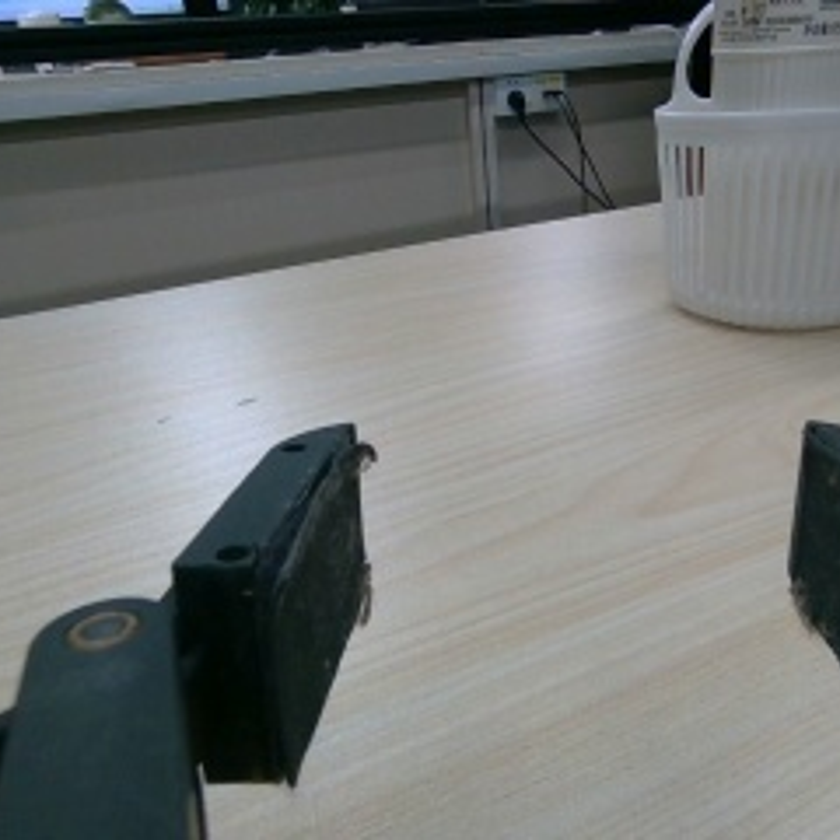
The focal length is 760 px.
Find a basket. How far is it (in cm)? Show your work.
Location: (817, 211)
Endpoints: (784, 328), (815, 110)
Span in the image = sqrt((815 - 784)**2 + (328 - 110)**2) = 220 px
Physical span ~ 9.2 cm
Depth = focal length * physical span / span in the image = 760 * 9.2 / 220 = 31.8 cm
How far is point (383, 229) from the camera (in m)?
1.683
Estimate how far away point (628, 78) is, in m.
1.798
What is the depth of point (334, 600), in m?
0.090
